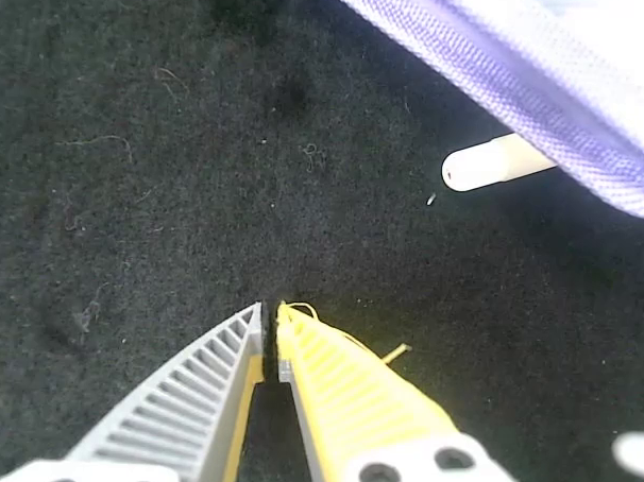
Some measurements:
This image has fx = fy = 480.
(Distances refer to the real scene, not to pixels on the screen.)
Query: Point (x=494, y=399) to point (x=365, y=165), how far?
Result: Around 0.087 m.
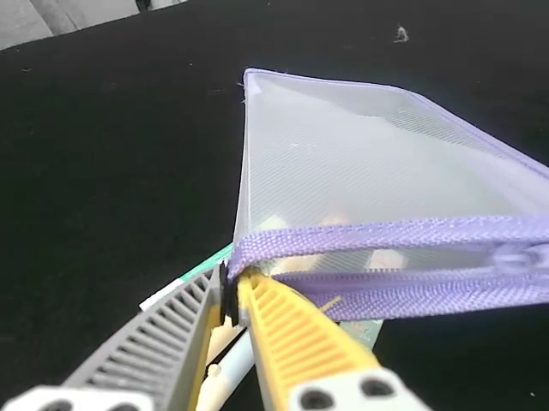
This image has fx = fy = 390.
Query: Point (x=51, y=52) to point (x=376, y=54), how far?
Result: Around 0.309 m.
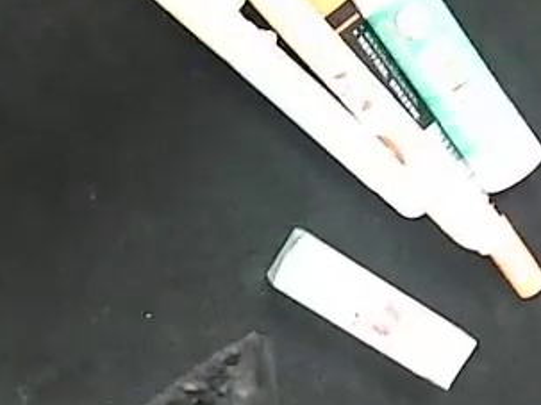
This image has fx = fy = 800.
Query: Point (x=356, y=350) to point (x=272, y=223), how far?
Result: Around 0.043 m.
